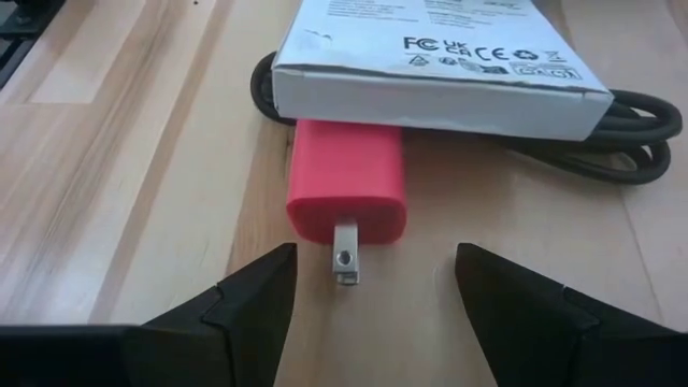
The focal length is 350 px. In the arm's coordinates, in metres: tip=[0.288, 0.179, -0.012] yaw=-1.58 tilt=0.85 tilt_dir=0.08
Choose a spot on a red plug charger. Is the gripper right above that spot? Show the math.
Red plug charger: at (346, 184)
Going straight down, the gripper lands at: (378, 259)
Offset right in the image ≈ -0.007 m
Offset up in the image ≈ 0.010 m
Image right, in the arm's axes = (cos(yaw), sin(yaw)) = (cos(-1.58), sin(-1.58)) = (-0.009, -1.000)
Image up, in the arm's axes = (-sin(yaw), cos(yaw)) = (1.000, -0.009)
Move = offset right × image right + offset up × image up = -0.007 × (-0.009, -1.000) + 0.010 × (1.000, -0.009) = (0.010, 0.007) m
New position = tip + move = (0.288, 0.179) + (0.010, 0.007) = (0.298, 0.186) m
Length of the move = √(0.010² + 0.007²) = 0.012 m
Lined up (within 0.02 m)? 0.012 < 0.02, so yes
